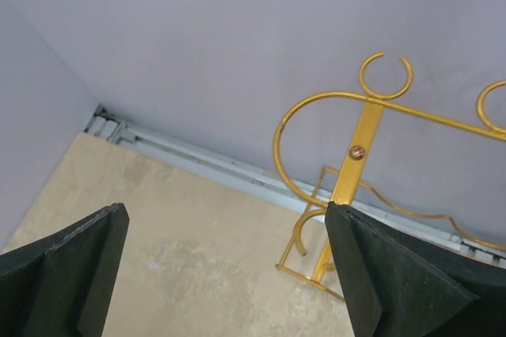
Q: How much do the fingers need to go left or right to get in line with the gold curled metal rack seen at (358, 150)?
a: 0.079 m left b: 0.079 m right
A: b
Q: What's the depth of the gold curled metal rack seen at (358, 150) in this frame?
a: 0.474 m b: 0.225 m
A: b
